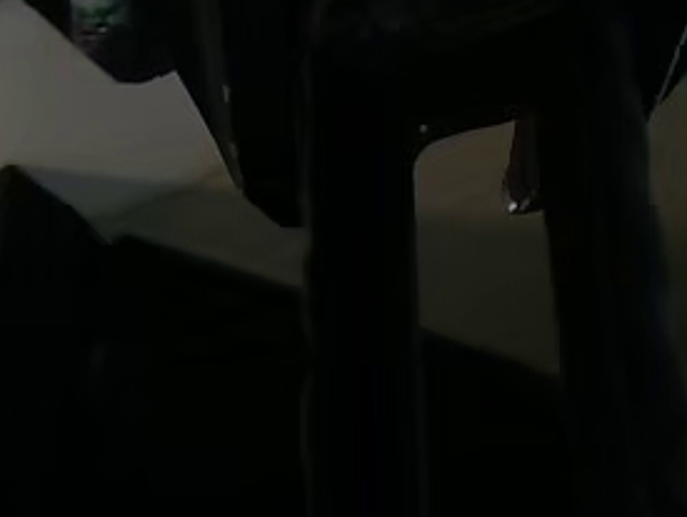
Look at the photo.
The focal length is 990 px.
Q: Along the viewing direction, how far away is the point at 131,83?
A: 104.6 cm
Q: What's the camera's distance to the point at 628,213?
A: 6.2 cm
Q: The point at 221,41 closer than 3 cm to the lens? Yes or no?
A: no
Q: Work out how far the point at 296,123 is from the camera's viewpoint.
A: 7.3 cm
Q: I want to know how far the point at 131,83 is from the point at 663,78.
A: 101.3 cm
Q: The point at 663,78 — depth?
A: 7.8 cm
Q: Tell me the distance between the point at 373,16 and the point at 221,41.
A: 1.1 cm
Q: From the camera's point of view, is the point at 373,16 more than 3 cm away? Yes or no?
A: yes
